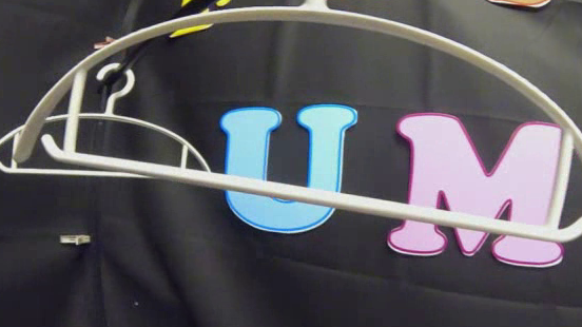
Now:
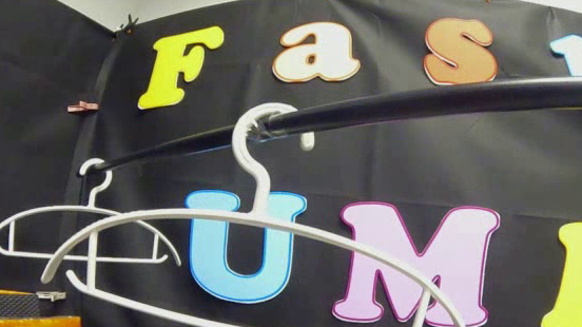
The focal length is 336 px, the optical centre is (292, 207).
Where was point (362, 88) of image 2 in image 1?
[411, 3]
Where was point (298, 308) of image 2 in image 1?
[348, 238]
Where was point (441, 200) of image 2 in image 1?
[509, 114]
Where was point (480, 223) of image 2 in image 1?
[552, 142]
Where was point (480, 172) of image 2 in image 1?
[547, 89]
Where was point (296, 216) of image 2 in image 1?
[346, 133]
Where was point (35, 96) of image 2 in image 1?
[58, 36]
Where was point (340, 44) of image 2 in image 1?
out of view
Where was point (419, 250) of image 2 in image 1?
[487, 169]
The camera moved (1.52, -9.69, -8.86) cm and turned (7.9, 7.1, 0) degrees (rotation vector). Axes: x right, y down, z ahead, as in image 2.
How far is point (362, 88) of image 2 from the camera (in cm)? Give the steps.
Same point in image 1: (411, 3)
Lens distortion: too large to triangulate
Depth by eye ≈ 75.9 cm
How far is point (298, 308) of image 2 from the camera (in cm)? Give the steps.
Same point in image 1: (348, 238)
Lens distortion: too large to triangulate
Depth by eye ≈ 71.4 cm
